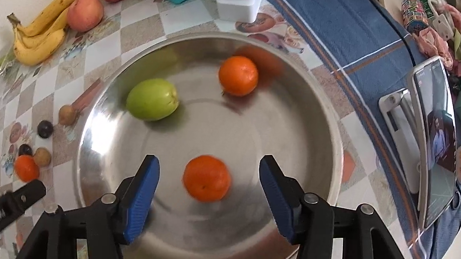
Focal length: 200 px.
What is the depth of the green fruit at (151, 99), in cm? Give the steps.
True size ≈ 3.9 cm
Edge pixels: (145, 80), (158, 120)
Size in pixels = √((158 − 145)² + (120 − 80)²) = 42 px
Distance = focal length × true size / size in pixels = 200 × 3.9 / 42 = 18.6 cm
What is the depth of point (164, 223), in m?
0.156
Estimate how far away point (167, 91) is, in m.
0.177
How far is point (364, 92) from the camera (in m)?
0.171
